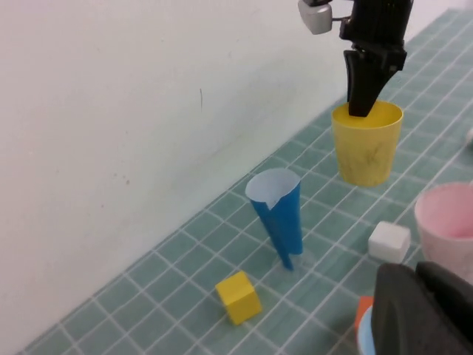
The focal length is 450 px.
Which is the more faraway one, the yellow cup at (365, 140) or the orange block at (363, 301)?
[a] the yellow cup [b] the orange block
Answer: [a] the yellow cup
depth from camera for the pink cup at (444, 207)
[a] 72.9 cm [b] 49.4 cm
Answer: [b] 49.4 cm
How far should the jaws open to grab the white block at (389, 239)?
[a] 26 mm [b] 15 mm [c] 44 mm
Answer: [c] 44 mm
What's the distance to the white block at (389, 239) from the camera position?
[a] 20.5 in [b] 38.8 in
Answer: [a] 20.5 in
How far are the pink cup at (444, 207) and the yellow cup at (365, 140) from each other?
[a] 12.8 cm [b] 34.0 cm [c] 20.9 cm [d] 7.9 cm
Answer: [a] 12.8 cm
